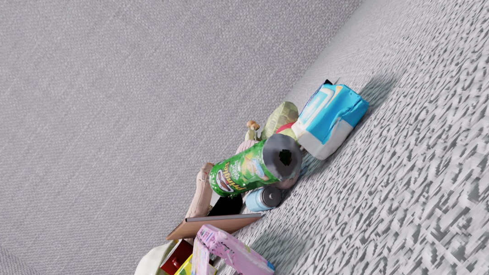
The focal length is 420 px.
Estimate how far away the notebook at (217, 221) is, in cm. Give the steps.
Edges: (166, 239), (263, 215)
True size across the view ≈ 19.7 cm
Apparent size = √((263 − 166)² + (239 − 215)²) = 100 px
Depth = focal length × true size ÷ apparent size = 420 × 19.7 ÷ 100 = 82.7 cm
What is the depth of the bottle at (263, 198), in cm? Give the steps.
Edges: (245, 203), (282, 193)
True size across the view ≈ 6.9 cm
Apparent size = √((282 − 245)² + (203 − 193)²) = 38 px
Depth = focal length × true size ÷ apparent size = 420 × 6.9 ÷ 38 = 76.3 cm
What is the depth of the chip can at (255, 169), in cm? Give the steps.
Edges: (210, 185), (300, 150)
True size across the view ≈ 16.4 cm
Apparent size = √((300 − 210)² + (185 − 150)²) = 97 px
Depth = focal length × true size ÷ apparent size = 420 × 16.4 ÷ 97 = 71.0 cm
